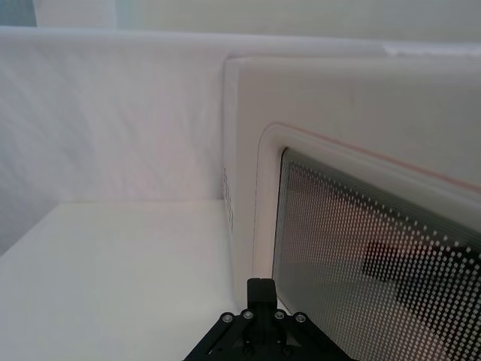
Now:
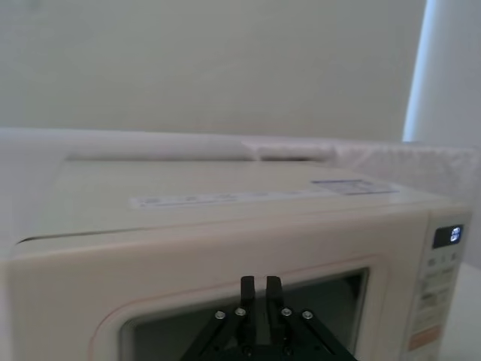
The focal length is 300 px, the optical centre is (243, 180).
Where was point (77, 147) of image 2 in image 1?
[235, 47]
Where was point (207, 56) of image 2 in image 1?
out of view
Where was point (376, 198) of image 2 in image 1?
out of view
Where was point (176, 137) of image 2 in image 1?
[318, 40]
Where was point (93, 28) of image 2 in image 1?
out of view
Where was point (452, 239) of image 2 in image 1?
out of view
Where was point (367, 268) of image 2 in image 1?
out of view
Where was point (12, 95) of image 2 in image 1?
[182, 11]
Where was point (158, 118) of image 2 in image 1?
[296, 30]
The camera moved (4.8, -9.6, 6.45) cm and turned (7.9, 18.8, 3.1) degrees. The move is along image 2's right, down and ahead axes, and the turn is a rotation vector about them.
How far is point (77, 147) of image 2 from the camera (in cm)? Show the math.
Match in image 1: (235, 47)
Lens distortion: small
Without the rotation = (235, 47) rotated by (-7.9, -18.8, -3.1) degrees = (128, 90)
Parallax in y = 90 - 147 = -57 px
Pixels from centre = 90 - 180 = -90 px
Depth = (focal length * move down - pixels from centre * move ahead) / parallax = (300 * (-9.6) - (-90) * 6.45) / (-57) = (-2880 - (-580.5)) / (-57) = -2299.5 / (-57) = 40.3 cm
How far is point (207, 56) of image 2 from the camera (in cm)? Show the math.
Match in image 1: out of view, so can't triangulate
Depth: about 57.9 cm
